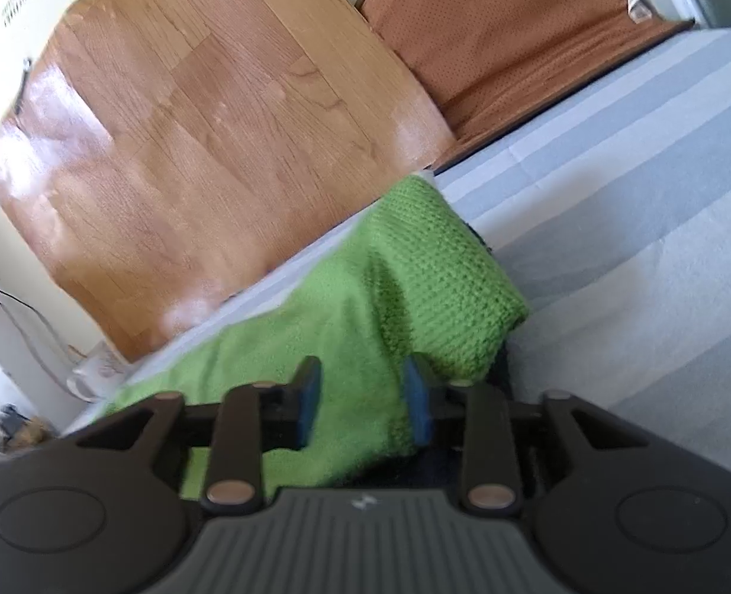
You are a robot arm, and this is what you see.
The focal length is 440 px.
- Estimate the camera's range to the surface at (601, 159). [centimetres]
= 25
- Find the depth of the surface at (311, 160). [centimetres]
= 63
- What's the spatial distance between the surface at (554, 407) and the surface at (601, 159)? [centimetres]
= 23
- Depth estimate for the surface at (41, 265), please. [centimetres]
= 78
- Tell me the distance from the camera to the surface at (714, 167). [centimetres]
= 17
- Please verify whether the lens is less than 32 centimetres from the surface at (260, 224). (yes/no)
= no
